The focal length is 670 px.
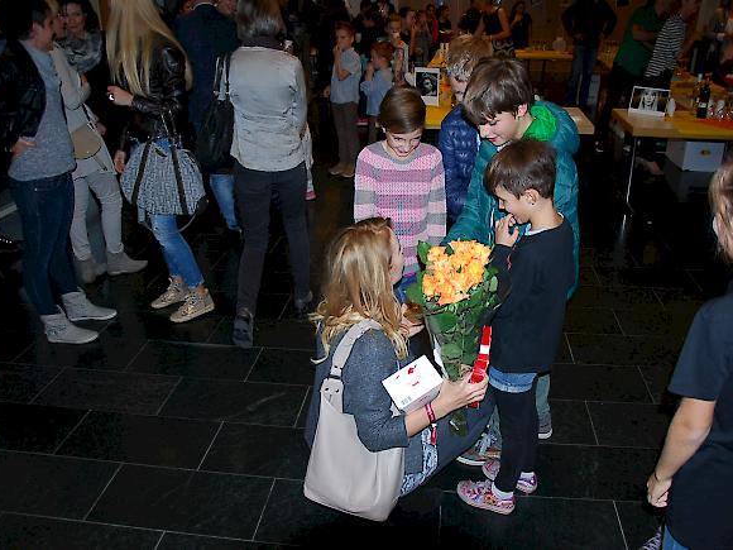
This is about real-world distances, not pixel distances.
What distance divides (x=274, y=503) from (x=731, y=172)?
1.94 m

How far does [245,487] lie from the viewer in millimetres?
2648

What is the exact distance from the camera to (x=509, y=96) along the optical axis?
7.31 feet

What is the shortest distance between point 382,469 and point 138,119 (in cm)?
239

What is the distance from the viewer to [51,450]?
2862 millimetres

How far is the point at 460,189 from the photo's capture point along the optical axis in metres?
2.97

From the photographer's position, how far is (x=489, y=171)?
2.08m

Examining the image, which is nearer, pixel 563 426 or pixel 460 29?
pixel 563 426

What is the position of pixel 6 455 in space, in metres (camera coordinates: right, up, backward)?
(-1.51, -0.76, -2.84)

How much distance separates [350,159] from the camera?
6523mm

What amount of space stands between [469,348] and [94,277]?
318 centimetres

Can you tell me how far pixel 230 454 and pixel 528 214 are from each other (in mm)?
1624

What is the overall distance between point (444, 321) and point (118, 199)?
3.13 metres

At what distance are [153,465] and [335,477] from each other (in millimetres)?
1101

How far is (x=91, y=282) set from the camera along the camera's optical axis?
4.30 metres

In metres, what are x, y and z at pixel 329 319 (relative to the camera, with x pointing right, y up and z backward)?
(-0.11, -0.13, -1.91)

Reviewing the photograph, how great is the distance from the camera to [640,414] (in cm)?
301

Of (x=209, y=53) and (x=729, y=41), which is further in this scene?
(x=729, y=41)

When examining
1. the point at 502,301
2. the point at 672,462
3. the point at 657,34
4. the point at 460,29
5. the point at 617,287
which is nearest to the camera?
the point at 672,462

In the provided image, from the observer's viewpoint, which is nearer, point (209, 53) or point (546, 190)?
point (546, 190)

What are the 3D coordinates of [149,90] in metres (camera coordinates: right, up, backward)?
(-1.09, 0.93, -3.40)

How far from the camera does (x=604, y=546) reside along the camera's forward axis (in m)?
2.33

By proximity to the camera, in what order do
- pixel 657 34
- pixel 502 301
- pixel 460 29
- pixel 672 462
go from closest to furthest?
pixel 672 462
pixel 502 301
pixel 657 34
pixel 460 29
